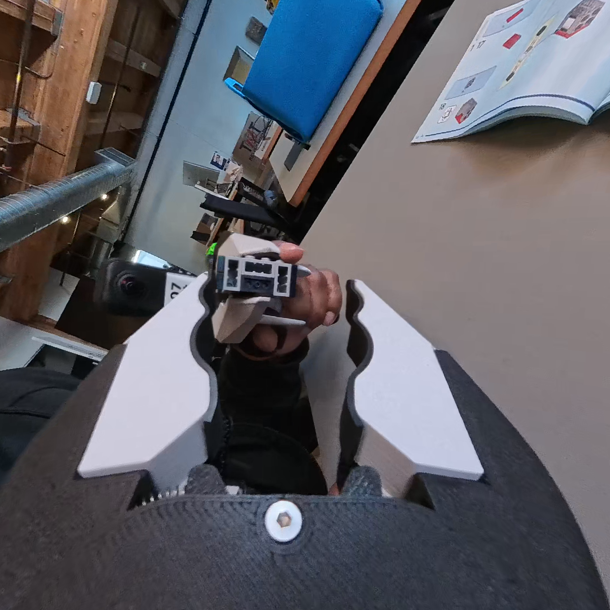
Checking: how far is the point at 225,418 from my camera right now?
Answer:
Approximately 0.300 metres
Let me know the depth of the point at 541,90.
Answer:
Approximately 0.199 metres
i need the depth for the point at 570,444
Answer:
Approximately 0.138 metres
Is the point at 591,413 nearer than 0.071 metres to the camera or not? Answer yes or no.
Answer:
No
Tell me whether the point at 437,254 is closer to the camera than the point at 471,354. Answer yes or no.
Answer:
No
